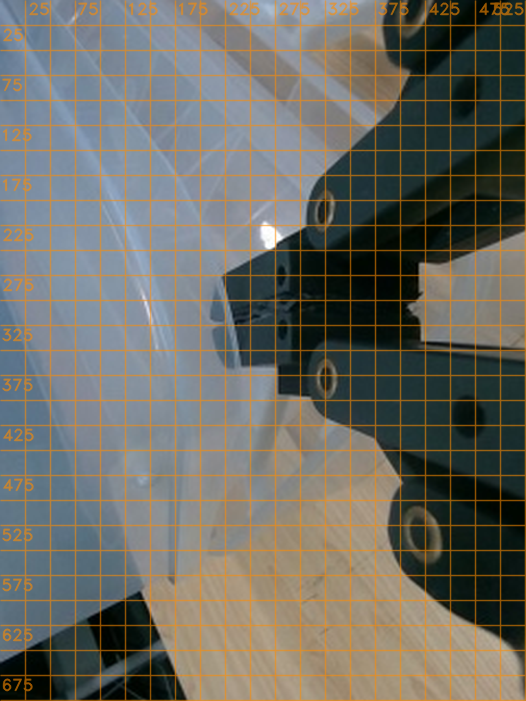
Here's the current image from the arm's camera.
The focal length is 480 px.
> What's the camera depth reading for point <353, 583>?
27.9 cm
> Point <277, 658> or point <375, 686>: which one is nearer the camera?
point <375, 686>
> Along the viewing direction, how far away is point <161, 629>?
43.3 cm
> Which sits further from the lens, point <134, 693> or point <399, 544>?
point <134, 693>
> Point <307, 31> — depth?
18.3 cm
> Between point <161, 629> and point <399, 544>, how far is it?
45.1 cm
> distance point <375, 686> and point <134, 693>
181.0 cm
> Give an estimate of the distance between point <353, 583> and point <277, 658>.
10.0 cm
